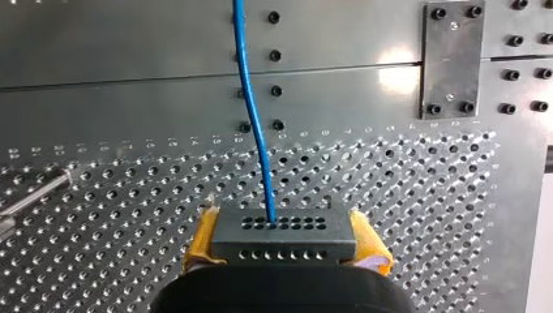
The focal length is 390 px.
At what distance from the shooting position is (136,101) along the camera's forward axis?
34.4 cm

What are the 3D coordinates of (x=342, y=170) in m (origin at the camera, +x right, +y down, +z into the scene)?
(0.061, 0.003, 0.371)

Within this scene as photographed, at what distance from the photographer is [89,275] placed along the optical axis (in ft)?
1.262

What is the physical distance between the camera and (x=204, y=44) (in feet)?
1.099

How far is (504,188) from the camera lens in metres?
0.385

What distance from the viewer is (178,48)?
1.098 feet

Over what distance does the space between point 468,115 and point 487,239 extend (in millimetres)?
132

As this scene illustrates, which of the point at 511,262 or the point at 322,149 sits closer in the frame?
the point at 322,149

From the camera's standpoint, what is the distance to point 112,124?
0.348 metres

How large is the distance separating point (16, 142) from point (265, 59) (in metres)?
0.232

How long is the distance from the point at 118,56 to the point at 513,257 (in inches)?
16.80

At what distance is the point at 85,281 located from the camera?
0.386 m

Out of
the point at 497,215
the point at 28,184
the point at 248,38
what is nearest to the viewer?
the point at 248,38

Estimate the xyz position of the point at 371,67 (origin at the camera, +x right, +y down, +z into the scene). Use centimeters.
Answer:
(8.3, -9.0, 35.1)

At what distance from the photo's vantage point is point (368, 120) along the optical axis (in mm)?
360

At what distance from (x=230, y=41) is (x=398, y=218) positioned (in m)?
0.230

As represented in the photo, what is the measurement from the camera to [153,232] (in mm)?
377

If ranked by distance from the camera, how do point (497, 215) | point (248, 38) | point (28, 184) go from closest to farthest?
point (248, 38) → point (28, 184) → point (497, 215)

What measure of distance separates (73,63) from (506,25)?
14.73 inches

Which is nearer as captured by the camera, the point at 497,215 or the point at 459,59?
the point at 459,59

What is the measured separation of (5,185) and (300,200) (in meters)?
0.270

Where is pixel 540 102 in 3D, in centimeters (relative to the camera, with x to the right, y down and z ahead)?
(24.1, -6.0, 36.2)

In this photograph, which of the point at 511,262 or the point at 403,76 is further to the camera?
the point at 511,262
